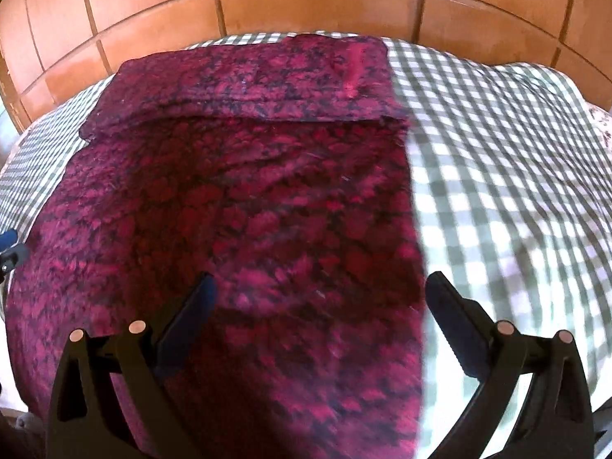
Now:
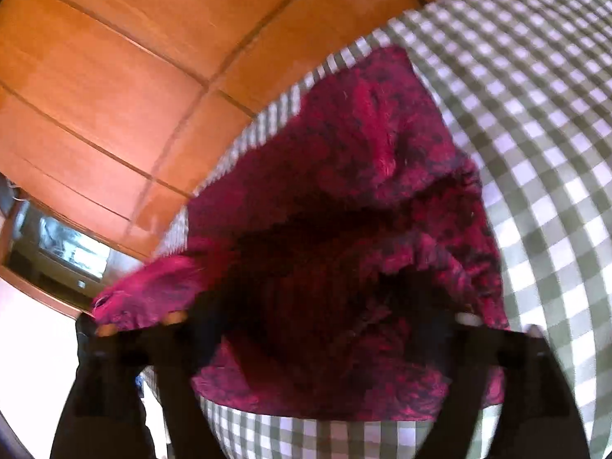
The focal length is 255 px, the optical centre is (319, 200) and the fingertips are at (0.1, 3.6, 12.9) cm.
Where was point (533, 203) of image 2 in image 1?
[443, 165]
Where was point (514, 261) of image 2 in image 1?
[421, 192]
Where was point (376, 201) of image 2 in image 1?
[331, 105]
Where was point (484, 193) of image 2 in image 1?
[407, 146]
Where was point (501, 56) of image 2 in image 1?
[451, 98]
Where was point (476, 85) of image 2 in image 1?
[424, 99]
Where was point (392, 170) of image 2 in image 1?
[353, 95]
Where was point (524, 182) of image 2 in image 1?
[439, 153]
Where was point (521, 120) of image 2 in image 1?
[448, 128]
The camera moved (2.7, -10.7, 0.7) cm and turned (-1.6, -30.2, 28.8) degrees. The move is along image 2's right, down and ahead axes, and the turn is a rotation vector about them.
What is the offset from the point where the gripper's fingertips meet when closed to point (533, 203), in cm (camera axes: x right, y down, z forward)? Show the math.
Match in image 1: (443, 165)
Lens distortion: too large to triangulate
Estimated depth ≈ 11.8 cm
Right of the camera ≈ 13.5 cm
Down from the camera ≈ 0.2 cm
Offset = (right, down, depth) - fingertips = (13.5, 0.2, 11.8) - (0.1, 3.6, 12.9) = (13.4, -3.4, -1.1) cm
Would closing now pinch that exact spot? no
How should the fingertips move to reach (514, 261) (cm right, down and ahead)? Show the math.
Match in image 1: (421, 192)
Lens distortion: too large to triangulate
Estimated depth ≈ 11.7 cm
Right of the camera ≈ 11.8 cm
Down from the camera ≈ 3.7 cm
Offset = (right, down, depth) - fingertips = (11.8, 3.7, 11.7) - (0.1, 3.6, 12.9) = (11.7, 0.1, -1.2) cm
Would closing now pinch that exact spot? no
